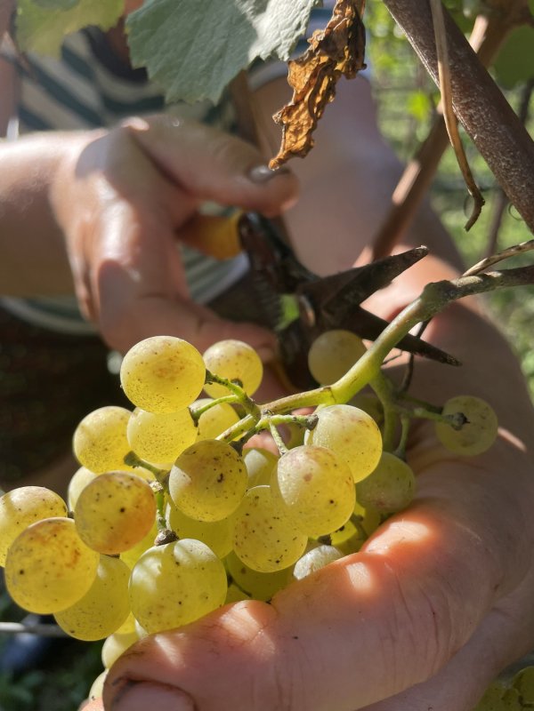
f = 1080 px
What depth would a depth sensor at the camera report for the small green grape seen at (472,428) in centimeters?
20.6
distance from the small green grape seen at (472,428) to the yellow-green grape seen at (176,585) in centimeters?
6.5
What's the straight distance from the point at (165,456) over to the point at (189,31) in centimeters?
8.1
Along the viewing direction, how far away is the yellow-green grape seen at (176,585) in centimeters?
18.1
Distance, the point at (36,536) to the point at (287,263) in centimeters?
10.7
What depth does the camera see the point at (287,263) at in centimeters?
26.3
